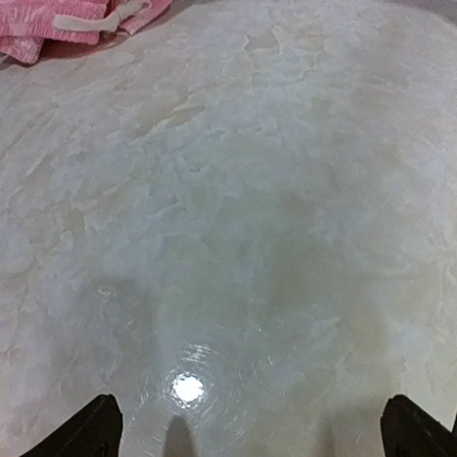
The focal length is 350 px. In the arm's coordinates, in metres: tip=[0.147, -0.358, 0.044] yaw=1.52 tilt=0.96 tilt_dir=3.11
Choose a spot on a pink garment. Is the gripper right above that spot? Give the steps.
Pink garment: at (12, 28)
Going straight down, the gripper lands at: (254, 422)
Offset right in the picture ≈ -0.237 m
Offset up in the picture ≈ 0.305 m
Picture right, in the arm's axes = (cos(yaw), sin(yaw)) = (cos(1.52), sin(1.52)) = (0.051, 0.999)
Picture up, in the arm's axes = (-sin(yaw), cos(yaw)) = (-0.999, 0.051)
Move = offset right · picture right + offset up · picture up = -0.237 · (0.051, 0.999) + 0.305 · (-0.999, 0.051) = (-0.317, -0.221) m
Target = tip + move = (0.147, -0.358) + (-0.317, -0.221) = (-0.170, -0.579) m
Distance to move = √((-0.317)² + (-0.221)²) = 0.386 m
Lined up (within 0.02 m)? 0.386 ≥ 0.02, so no
